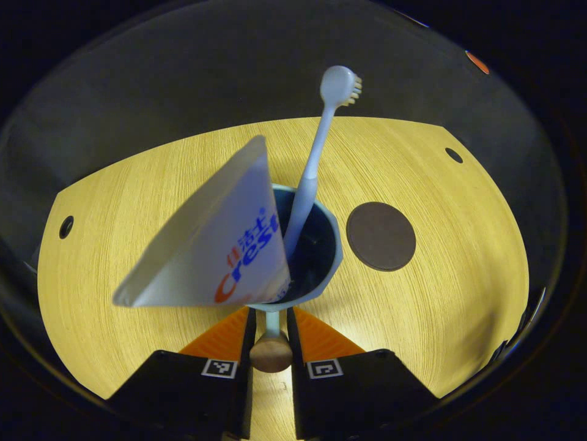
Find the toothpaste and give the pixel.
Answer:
(217, 245)

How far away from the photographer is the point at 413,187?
13.61 inches

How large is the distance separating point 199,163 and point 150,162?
12.1cm

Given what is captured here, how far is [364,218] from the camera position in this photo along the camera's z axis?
29.0 centimetres

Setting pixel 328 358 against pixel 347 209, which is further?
pixel 347 209

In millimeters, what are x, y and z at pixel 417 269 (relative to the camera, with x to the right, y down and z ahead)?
(206, 87, 266)

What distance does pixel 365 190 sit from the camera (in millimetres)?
321

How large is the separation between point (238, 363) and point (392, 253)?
27.2cm

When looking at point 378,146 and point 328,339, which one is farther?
point 378,146

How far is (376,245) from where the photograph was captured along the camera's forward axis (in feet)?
0.884

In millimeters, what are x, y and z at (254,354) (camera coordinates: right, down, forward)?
(-16, 72, 71)

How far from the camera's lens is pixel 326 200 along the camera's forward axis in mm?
296

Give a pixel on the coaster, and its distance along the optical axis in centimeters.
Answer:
[381, 236], 27.8 centimeters

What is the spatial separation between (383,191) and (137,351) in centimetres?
51.8

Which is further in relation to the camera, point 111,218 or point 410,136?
point 410,136

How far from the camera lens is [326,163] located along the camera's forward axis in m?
0.338

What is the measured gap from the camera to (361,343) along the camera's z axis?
0.194 meters

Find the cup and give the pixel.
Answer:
[324, 245]

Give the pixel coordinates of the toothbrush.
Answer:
(312,165)

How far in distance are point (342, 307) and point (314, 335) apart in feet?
0.483

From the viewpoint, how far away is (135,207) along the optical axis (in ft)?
0.883
